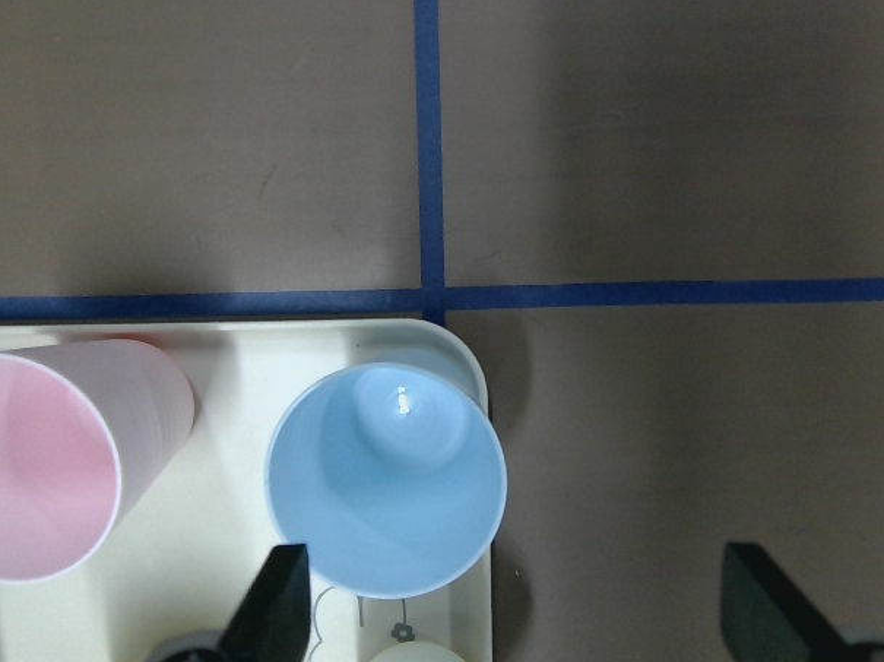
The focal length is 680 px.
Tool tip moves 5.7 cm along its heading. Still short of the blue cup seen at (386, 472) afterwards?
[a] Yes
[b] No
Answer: [a]
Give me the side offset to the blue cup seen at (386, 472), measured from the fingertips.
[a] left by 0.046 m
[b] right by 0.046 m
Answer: [a]
